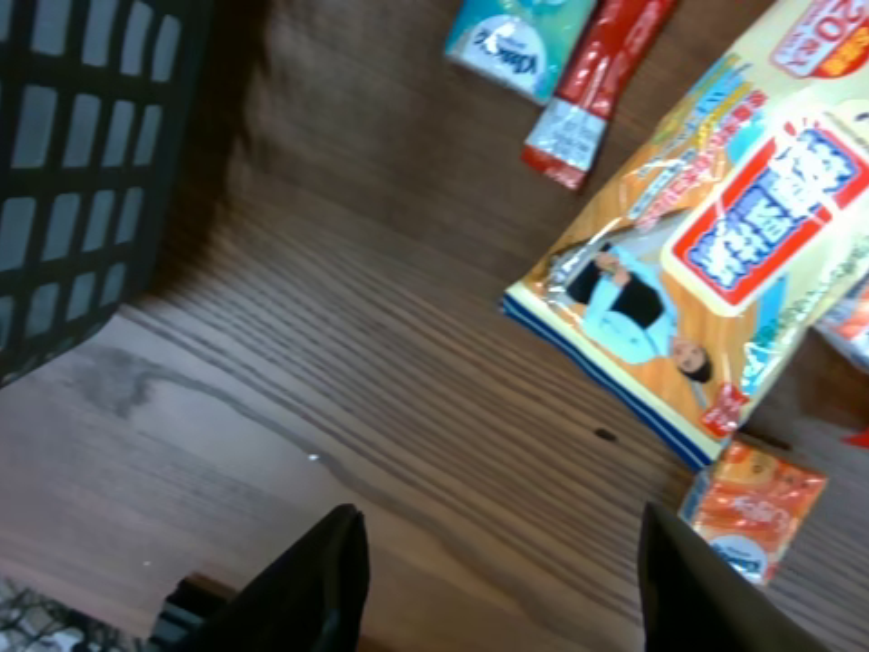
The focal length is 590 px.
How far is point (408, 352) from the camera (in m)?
0.321
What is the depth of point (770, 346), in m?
0.277
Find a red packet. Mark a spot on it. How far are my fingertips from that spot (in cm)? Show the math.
Where the fingertips would meet: at (497, 535), depth ≈ 9.5 cm
Red packet: at (562, 145), depth ≈ 28.4 cm
Ahead = object depth - fingertip depth = 28.4 - 9.5 = 18.9 cm
Right of the fingertips ≈ 2.9 cm
Down from the fingertips ≈ -12.1 cm
Distance = √(ahead² + right² + down²) = √(18.9² + 2.9² + (-12.1)²) = 22.6 cm
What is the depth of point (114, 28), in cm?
20.4
